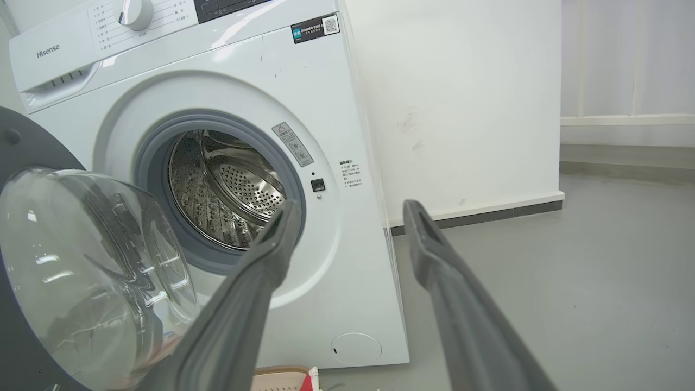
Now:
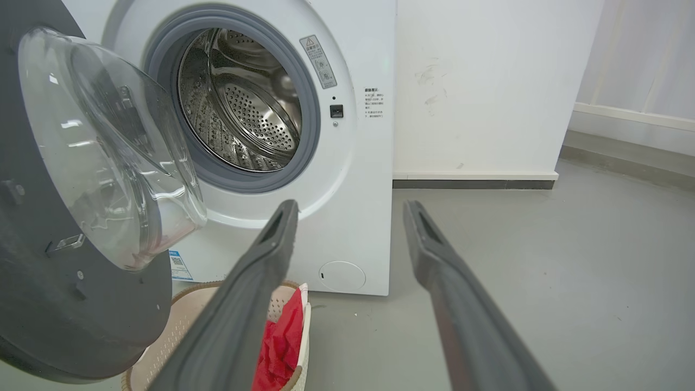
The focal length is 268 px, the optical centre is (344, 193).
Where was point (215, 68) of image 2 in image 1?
[208, 152]
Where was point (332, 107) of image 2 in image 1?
[313, 182]
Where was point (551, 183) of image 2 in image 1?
[560, 203]
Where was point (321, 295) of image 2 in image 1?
[338, 372]
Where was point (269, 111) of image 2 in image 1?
[263, 182]
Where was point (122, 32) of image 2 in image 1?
[111, 145]
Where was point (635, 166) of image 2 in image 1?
[641, 170]
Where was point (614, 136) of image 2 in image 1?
[611, 142]
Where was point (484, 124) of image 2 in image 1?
[475, 158]
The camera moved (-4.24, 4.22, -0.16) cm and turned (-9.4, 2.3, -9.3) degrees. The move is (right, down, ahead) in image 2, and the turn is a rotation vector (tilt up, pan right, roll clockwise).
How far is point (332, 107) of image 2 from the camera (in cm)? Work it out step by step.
In image 1: (313, 182)
Lens distortion: small
With the camera's turn undone = (313, 182) rotated by (9.4, -2.3, 9.3) degrees = (307, 131)
Parallax in x = 307 - 332 = -25 px
Pixels from centre = 307 - 344 = -37 px
Depth = (focal length × move right - pixels from centre × move ahead) / parallax = (268 × (-4.24) - (-37) × (-0.16)) / (-25) = (-1136.32 - 5.92) / (-25) = -1142.24 / (-25) = 45.7 cm
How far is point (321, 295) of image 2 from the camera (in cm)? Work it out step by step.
In image 1: (338, 372)
Lens distortion: small
With the camera's turn undone = (338, 372) rotated by (9.4, -2.3, 9.3) degrees = (305, 311)
Parallax in x = 305 - 321 = -16 px
Pixels from centre = 305 - 344 = -39 px
Depth = (focal length × move right - pixels from centre × move ahead) / parallax = (268 × (-4.24) - (-39) × (-0.16)) / (-16) = (-1136.32 - 6.24) / (-16) = -1142.56 / (-16) = 71.4 cm
